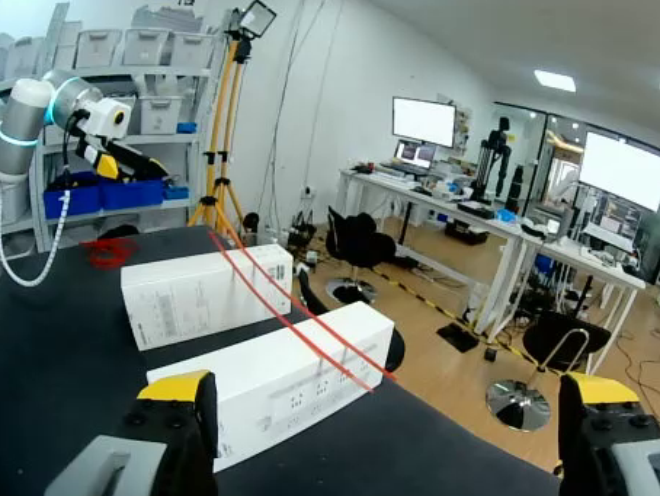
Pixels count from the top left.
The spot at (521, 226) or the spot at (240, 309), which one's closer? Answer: The spot at (240, 309)
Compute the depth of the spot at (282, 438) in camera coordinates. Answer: ~1.0 ft
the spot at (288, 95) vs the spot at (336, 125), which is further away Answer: The spot at (336, 125)
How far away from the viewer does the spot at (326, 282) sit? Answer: ~7.5 ft
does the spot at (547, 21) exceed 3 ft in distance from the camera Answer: Yes
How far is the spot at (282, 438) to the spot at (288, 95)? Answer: ~9.2 ft
